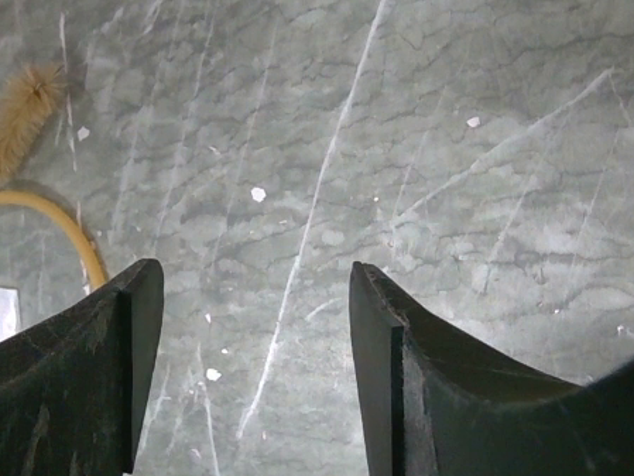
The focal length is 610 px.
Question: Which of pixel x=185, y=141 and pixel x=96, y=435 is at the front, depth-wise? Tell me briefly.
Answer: Pixel x=96, y=435, by the look of it.

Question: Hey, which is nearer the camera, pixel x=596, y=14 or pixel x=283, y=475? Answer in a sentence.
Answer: Pixel x=596, y=14 sits closer.

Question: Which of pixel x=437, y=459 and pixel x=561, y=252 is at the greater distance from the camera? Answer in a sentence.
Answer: That's pixel x=561, y=252.

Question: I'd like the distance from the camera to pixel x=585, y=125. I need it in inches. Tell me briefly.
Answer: 8.1 inches from the camera.

